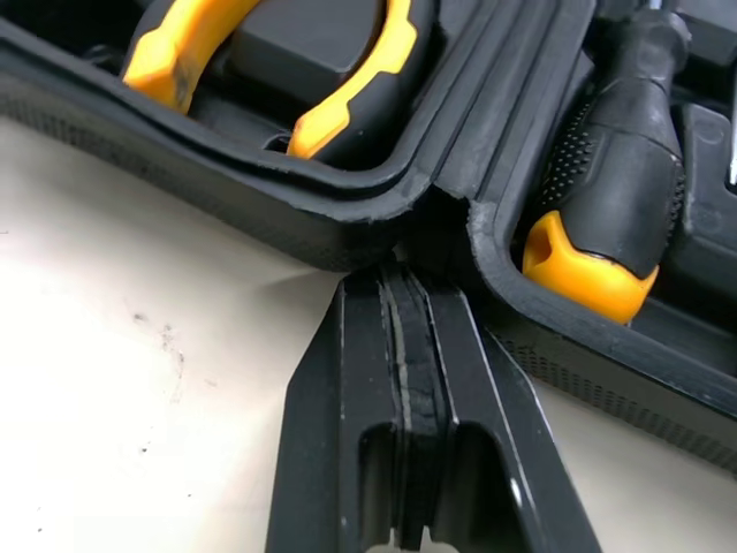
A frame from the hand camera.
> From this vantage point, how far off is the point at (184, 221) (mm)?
I'd estimate 105 mm.
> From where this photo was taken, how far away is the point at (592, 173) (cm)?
Somewhere near 8.8 cm.
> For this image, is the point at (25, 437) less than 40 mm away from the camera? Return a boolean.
false
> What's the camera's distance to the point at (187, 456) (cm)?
Depth: 8.6 cm.
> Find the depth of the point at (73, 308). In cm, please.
Its depth is about 9.5 cm.
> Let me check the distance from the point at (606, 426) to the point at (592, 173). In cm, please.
Somewhere around 5.4 cm.
